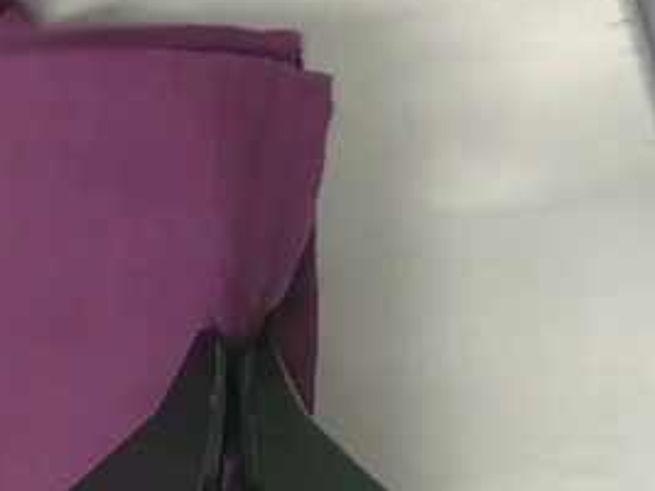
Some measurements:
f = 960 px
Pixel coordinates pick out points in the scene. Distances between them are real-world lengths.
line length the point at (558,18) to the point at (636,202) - 36 millimeters.
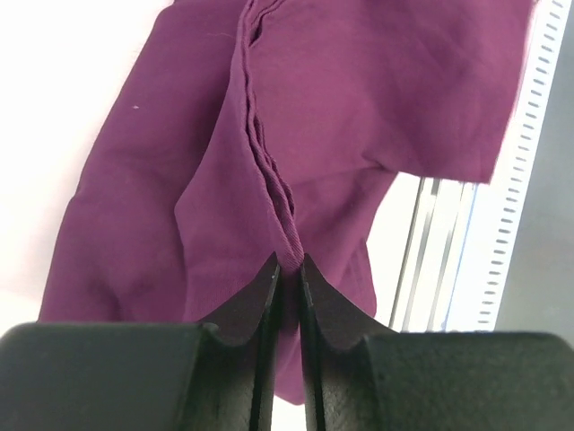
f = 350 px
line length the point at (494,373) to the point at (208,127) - 177 millimeters.
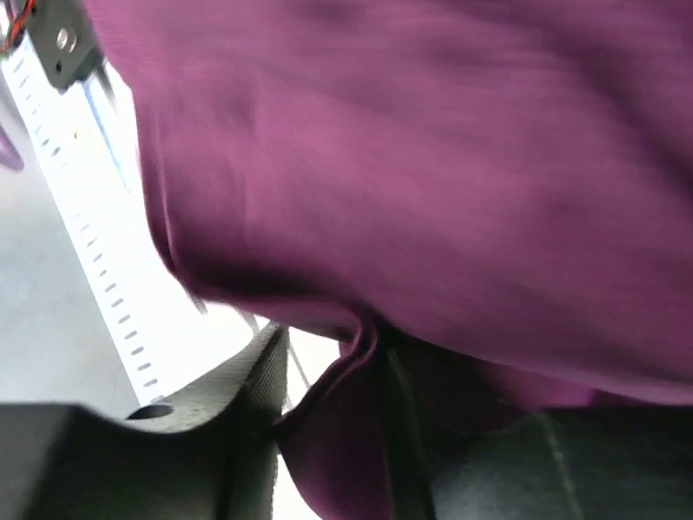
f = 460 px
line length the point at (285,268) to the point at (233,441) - 80 millimeters.
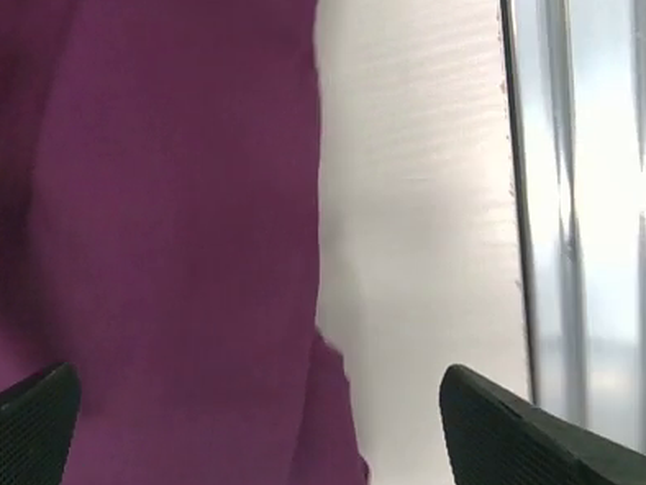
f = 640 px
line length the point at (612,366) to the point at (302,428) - 131 millimeters.
